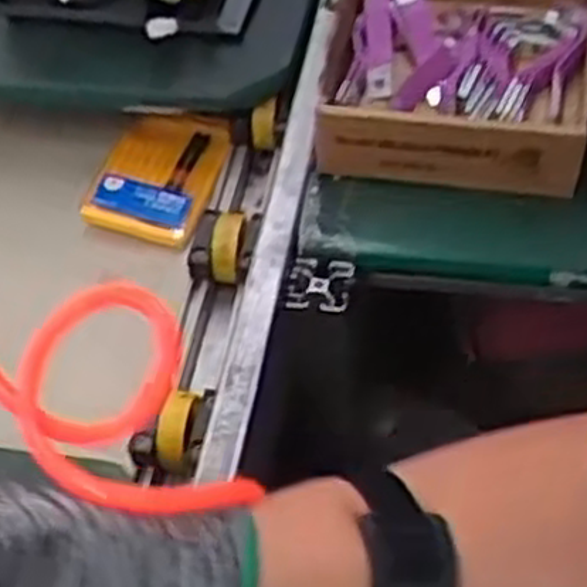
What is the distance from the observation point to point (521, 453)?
1.477 feet

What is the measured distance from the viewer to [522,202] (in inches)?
27.89

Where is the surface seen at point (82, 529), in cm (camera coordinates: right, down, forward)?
(-7.1, 7.9, 34.6)

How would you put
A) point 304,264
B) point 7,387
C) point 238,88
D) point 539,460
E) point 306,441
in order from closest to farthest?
point 7,387 → point 539,460 → point 304,264 → point 238,88 → point 306,441

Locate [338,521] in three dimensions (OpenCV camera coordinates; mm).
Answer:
(17, 87, 402)

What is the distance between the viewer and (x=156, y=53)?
0.777 metres

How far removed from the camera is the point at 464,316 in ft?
3.084

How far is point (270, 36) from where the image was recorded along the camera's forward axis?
831 mm

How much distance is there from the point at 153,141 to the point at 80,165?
2.45 inches

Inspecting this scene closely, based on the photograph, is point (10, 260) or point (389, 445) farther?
point (389, 445)

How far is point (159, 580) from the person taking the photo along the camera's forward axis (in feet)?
1.191

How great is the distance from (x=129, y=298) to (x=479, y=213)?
370mm

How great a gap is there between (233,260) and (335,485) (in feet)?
1.054

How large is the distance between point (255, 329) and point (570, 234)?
0.686 ft

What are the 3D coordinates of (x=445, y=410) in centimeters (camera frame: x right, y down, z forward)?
(14.3, 11.0, 99.9)

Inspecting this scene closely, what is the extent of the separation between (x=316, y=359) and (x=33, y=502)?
1.793ft

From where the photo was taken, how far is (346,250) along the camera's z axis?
0.691 m

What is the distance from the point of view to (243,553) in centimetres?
38.1

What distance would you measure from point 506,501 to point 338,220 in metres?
0.312

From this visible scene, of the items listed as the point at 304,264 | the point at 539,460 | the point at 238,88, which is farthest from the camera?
the point at 238,88

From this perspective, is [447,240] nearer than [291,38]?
Yes

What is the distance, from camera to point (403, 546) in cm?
40.2

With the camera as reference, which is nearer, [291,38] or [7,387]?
[7,387]
